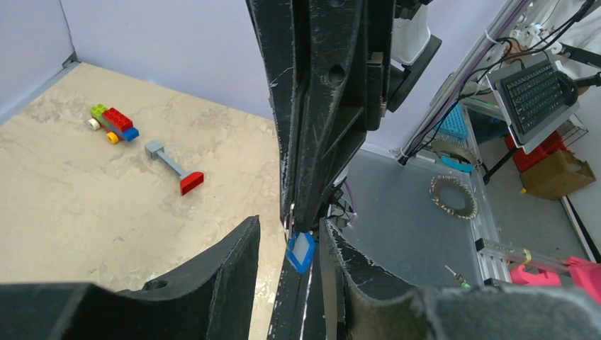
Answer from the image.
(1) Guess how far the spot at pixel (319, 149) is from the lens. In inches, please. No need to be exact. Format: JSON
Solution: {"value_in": 6}
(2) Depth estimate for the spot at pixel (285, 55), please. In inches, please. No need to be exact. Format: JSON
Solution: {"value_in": 6}
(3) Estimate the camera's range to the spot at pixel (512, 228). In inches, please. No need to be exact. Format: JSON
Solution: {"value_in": 83}
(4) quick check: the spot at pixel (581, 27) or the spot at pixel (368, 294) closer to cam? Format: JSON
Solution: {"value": "spot at pixel (368, 294)"}
